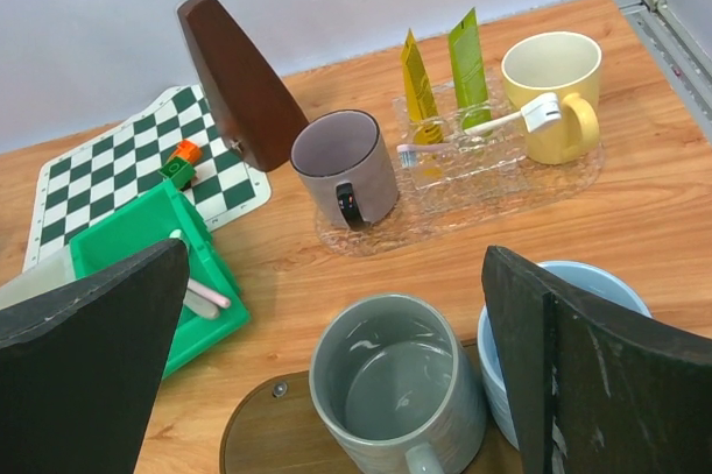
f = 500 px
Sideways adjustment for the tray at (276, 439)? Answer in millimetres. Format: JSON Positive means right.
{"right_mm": -50}
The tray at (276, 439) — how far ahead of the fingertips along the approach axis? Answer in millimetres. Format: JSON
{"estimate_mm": 12}
